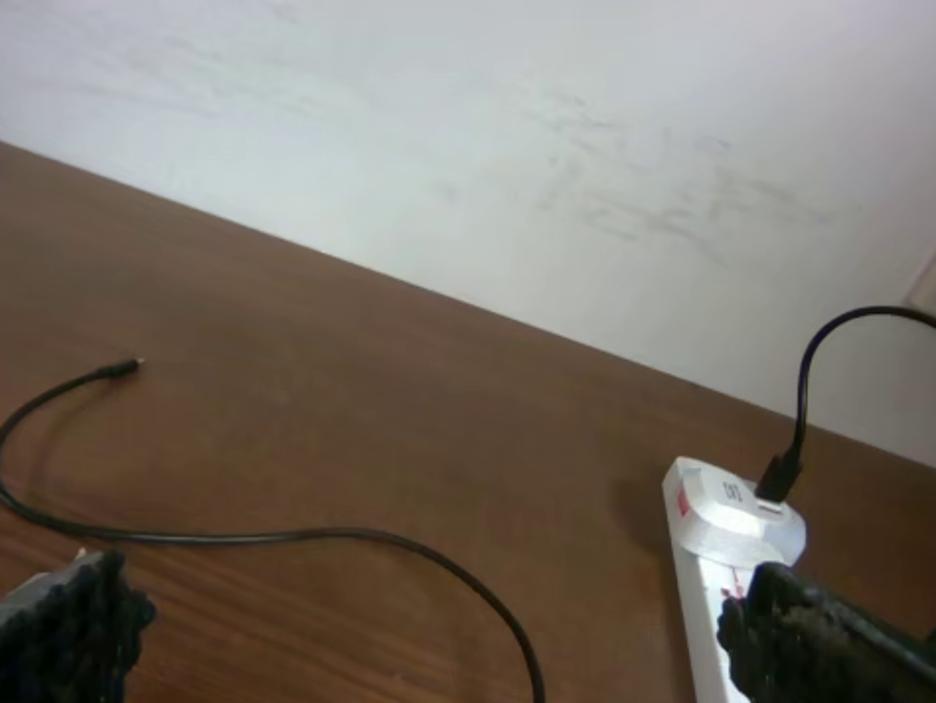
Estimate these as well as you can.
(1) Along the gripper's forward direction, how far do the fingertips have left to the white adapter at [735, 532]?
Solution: 0.204 meters
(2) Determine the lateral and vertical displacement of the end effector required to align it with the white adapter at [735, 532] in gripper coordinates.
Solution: 0.157 meters to the right, 0.161 meters down
